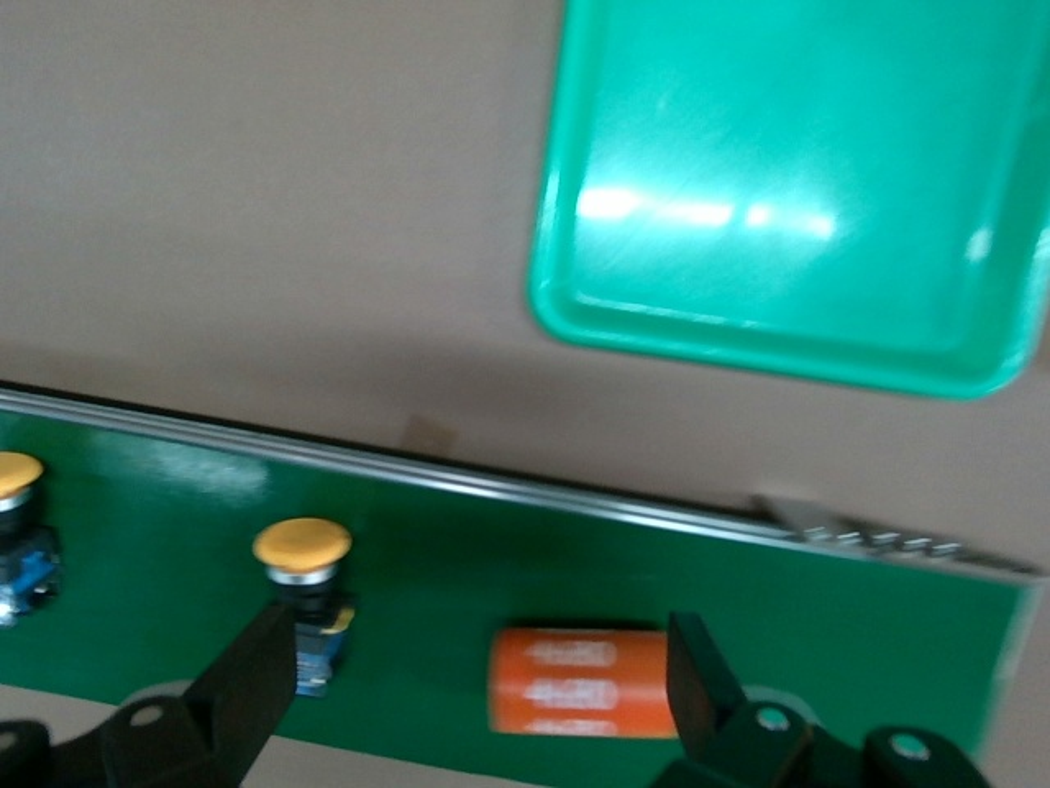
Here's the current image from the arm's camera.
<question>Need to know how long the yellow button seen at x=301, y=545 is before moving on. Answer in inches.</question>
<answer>Approximately 1.7 in.</answer>
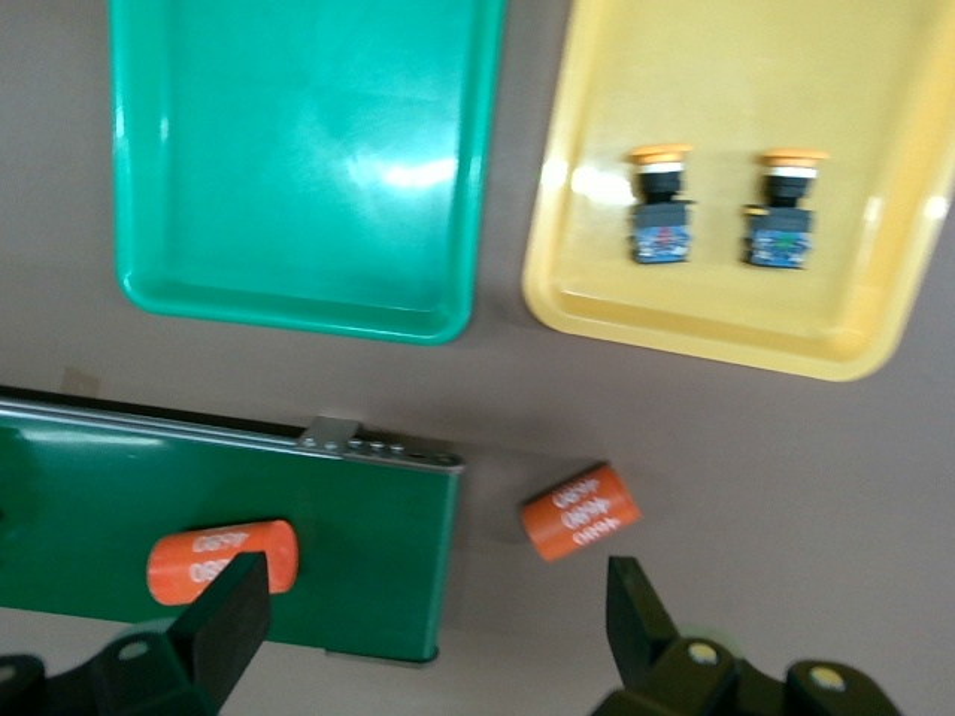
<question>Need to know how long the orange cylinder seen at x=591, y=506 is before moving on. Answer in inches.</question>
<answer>Approximately 3.2 in.</answer>
